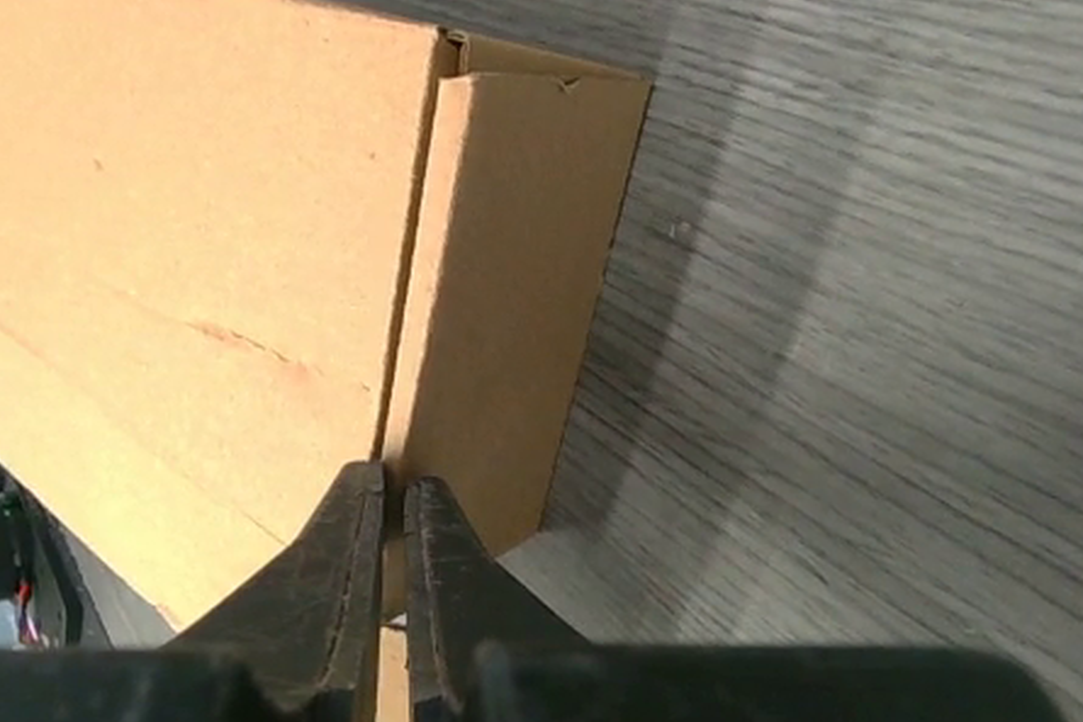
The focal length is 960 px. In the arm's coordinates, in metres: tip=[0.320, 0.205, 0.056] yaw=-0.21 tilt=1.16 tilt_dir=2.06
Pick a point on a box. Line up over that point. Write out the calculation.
Box: at (288, 237)
Where the gripper would land: (509, 470)
Offset right in the image ≈ -0.011 m
Offset up in the image ≈ 0.038 m
Image right, in the arm's axes = (cos(yaw), sin(yaw)) = (cos(-0.21), sin(-0.21)) = (0.978, -0.208)
Image up, in the arm's axes = (-sin(yaw), cos(yaw)) = (0.208, 0.978)
Move = offset right × image right + offset up × image up = -0.011 × (0.978, -0.208) + 0.038 × (0.208, 0.978) = (-0.003, 0.039) m
Target = tip + move = (0.320, 0.205) + (-0.003, 0.039) = (0.317, 0.244) m
Distance to move = √((-0.003)² + 0.039²) = 0.039 m
Lined up already (within 0.02 m)? 0.039 ≥ 0.02, so no
